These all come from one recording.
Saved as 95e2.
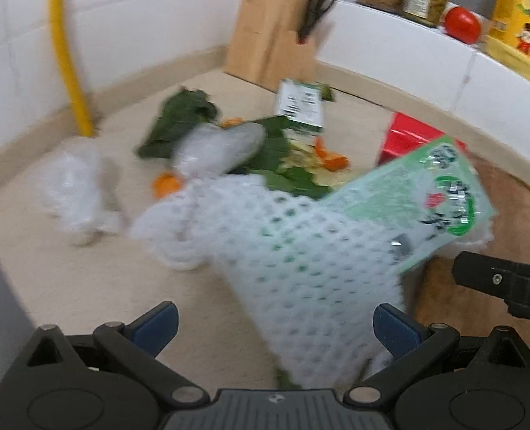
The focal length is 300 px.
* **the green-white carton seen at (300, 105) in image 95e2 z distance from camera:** 13.9in.
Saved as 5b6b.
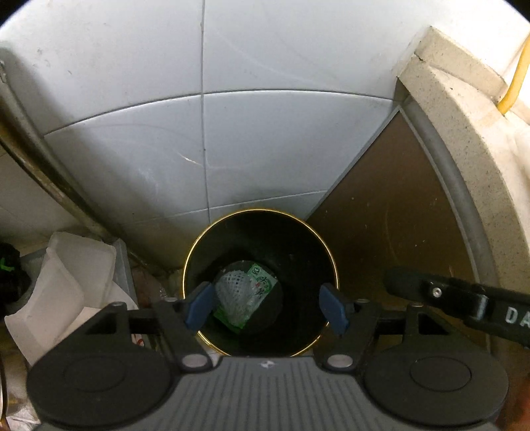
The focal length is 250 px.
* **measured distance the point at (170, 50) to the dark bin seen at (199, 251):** 10.9in.
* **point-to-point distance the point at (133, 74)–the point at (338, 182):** 14.4in.
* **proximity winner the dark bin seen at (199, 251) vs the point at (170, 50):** The point at (170, 50).
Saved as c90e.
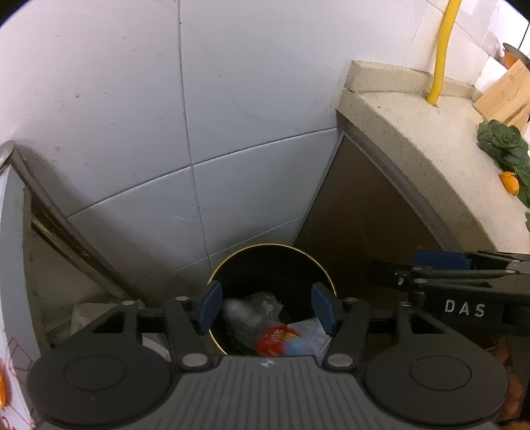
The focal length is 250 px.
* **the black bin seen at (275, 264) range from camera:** 19.4in.
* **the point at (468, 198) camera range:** 7.8in.
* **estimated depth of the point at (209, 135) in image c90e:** 9.7in.
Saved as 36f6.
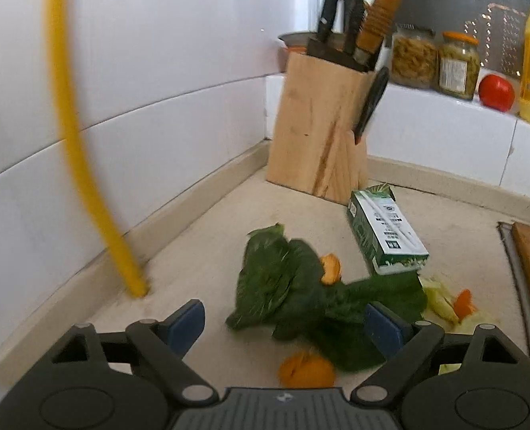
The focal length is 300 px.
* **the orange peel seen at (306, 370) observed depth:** 7.6in.
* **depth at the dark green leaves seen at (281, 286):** 8.8in.
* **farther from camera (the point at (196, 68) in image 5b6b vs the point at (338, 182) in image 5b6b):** The point at (338, 182) in image 5b6b.
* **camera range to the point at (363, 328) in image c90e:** 3.0in.
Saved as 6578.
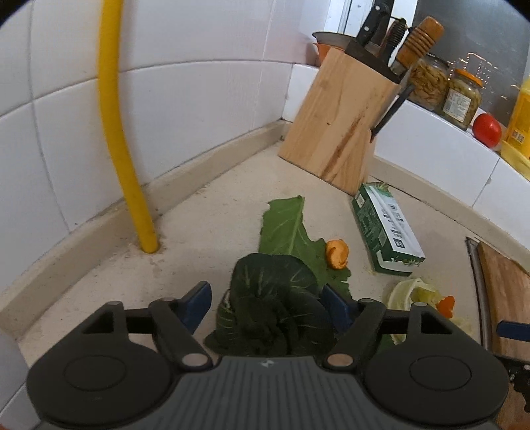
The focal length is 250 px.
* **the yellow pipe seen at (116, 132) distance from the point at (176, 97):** 3.7in.
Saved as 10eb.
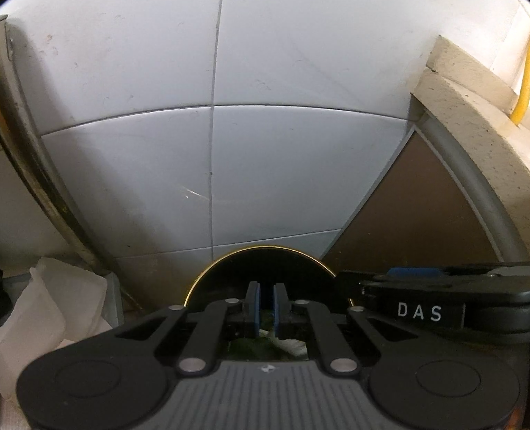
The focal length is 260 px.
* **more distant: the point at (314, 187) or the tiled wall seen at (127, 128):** The point at (314, 187).
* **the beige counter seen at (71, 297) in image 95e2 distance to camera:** 7.6in.
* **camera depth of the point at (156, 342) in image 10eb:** 2.5in.
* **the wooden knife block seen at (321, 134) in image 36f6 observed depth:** 15.8in.
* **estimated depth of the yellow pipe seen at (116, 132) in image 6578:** 6.5in.
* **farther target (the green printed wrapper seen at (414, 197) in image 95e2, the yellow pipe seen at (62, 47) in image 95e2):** The yellow pipe.
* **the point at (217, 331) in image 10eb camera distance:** 2.9in.
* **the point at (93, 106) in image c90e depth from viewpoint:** 5.8in.
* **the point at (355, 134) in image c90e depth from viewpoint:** 12.6in.
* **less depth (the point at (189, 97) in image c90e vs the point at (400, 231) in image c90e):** The point at (189, 97) in image c90e.
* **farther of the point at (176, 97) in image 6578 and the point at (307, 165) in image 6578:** The point at (307, 165) in image 6578.
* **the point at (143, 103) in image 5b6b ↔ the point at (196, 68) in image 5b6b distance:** 2.3in.
